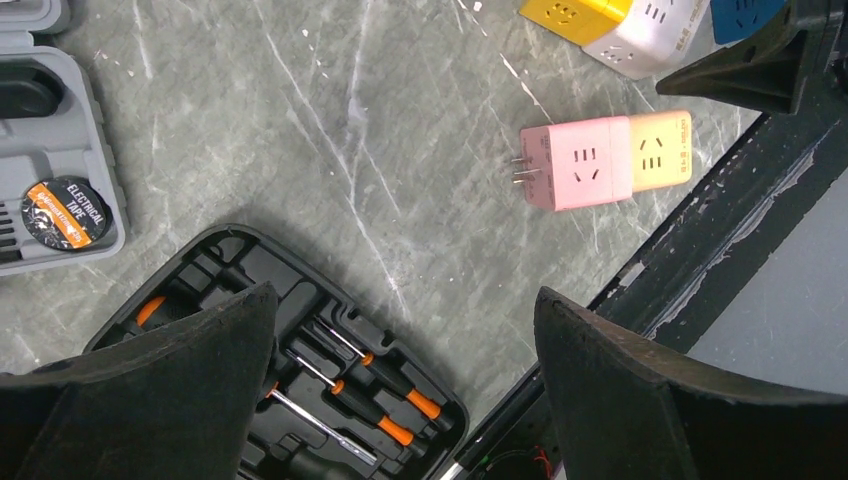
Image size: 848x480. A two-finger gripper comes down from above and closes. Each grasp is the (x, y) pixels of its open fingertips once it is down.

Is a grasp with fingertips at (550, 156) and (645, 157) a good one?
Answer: No

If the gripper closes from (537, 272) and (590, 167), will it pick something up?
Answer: No

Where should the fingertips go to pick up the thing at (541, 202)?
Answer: [[541, 217], [597, 110]]

